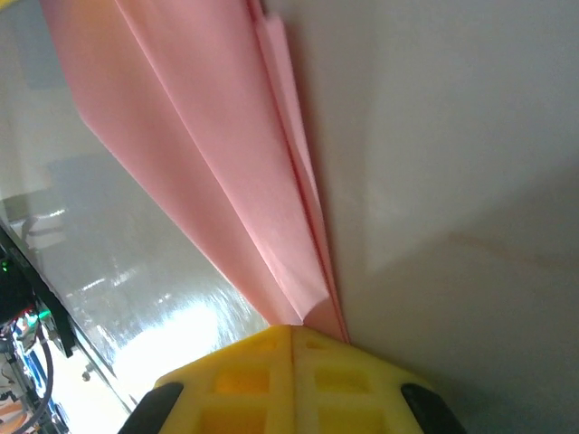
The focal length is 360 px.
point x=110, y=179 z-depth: 5.6in
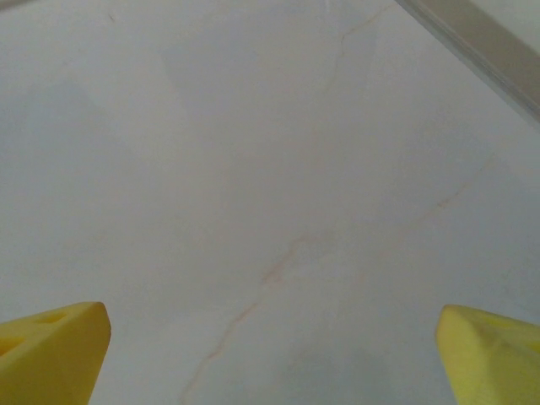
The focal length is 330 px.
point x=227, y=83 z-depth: 10.7in
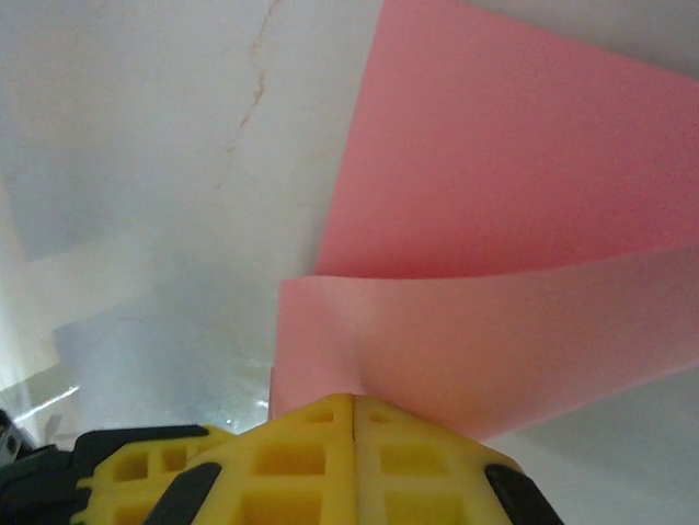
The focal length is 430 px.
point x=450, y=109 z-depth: 2.8in
